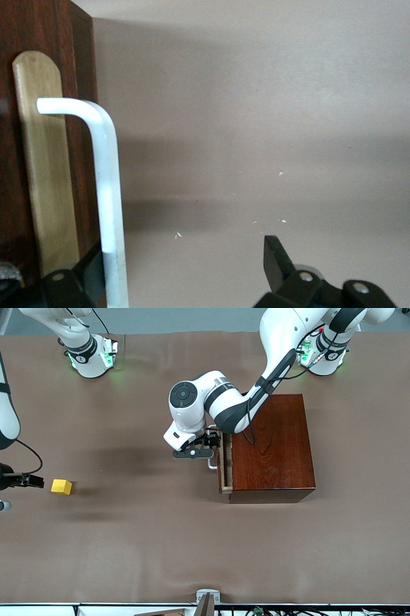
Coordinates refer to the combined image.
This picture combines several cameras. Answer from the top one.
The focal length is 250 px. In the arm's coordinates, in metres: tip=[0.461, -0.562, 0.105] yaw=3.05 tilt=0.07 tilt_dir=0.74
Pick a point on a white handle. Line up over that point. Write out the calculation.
White handle: pixel (109, 212)
Spot straight below the gripper: (202, 198)
Gap right in the image ≈ -0.037 m
Gap up in the image ≈ 0.041 m (measured parallel to the ground, though from here the point appears below the landing spot)
Image right, in the arm's axes = (cos(yaw), sin(yaw)) = (cos(3.05), sin(3.05)) = (-0.996, 0.091)
Image up, in the arm's axes = (-sin(yaw), cos(yaw)) = (-0.091, -0.996)
Move = gap right × image right + gap up × image up = -0.037 × (-0.996, 0.091) + 0.041 × (-0.091, -0.996) = (0.033, -0.044) m
Goal = tip + move = (0.461, -0.562) + (0.033, -0.044) = (0.494, -0.606) m
Length of the move = √(0.033² + (-0.044)²) = 0.055 m
Lined up before the move (within 0.02 m)? 0.055 ≥ 0.02, so no
